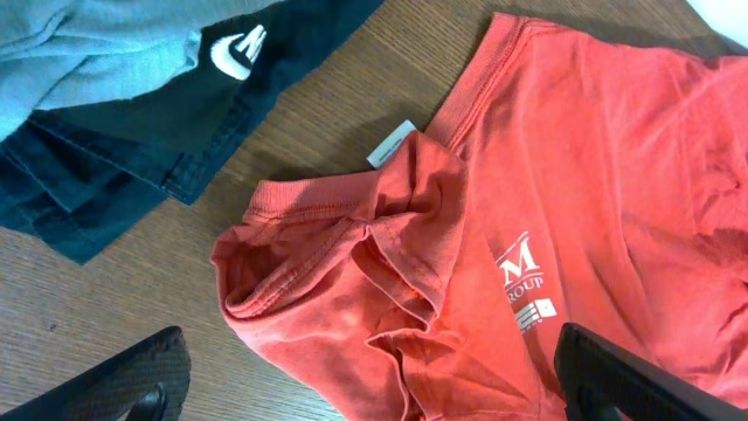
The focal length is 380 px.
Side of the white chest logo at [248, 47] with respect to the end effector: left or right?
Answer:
left
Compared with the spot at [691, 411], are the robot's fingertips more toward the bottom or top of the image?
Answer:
top
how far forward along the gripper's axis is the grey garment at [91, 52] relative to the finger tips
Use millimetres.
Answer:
52 mm
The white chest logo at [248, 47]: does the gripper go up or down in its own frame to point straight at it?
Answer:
up
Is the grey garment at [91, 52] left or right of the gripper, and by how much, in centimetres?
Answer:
left by 8.5 cm
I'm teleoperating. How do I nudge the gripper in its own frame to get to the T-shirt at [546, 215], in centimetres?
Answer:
right by 11.5 cm, down by 4.2 cm and forward by 15.6 cm
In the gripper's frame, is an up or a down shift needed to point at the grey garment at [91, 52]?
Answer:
up
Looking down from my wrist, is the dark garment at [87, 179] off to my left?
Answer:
yes
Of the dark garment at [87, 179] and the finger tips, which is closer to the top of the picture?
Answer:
the dark garment at [87, 179]
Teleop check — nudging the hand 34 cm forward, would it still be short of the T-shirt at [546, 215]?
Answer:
no
